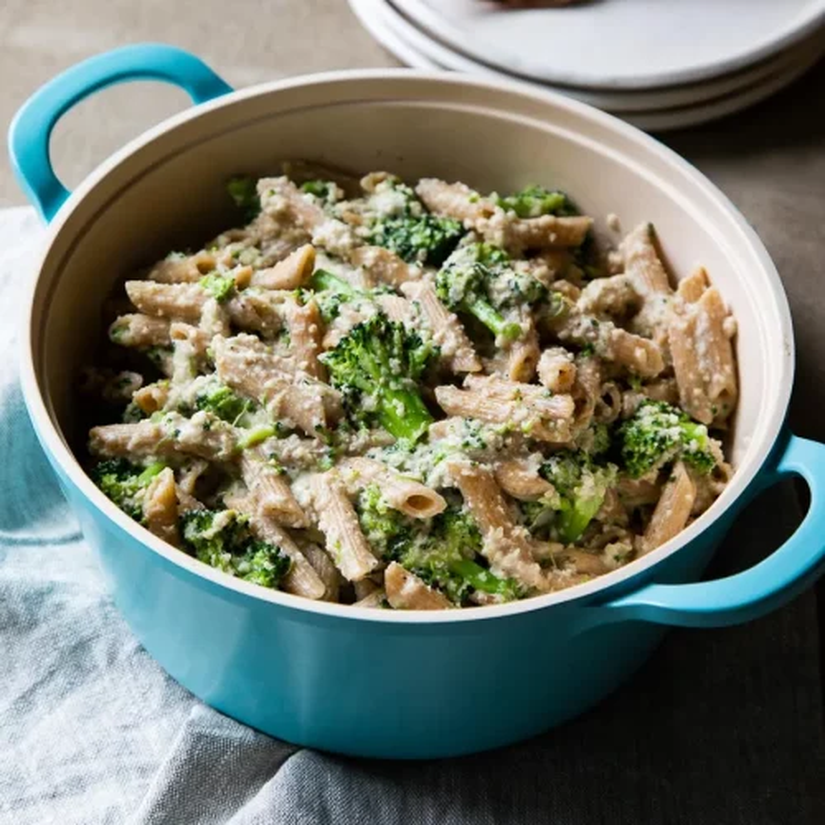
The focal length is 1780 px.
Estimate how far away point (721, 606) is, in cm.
49.4
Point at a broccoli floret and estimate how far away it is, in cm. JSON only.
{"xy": [431, 546], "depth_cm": 54.6}
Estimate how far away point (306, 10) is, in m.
0.823
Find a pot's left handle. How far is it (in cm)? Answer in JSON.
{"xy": [84, 86], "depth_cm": 60.8}
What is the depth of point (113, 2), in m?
0.822
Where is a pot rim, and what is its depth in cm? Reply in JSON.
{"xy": [350, 611], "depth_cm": 50.0}
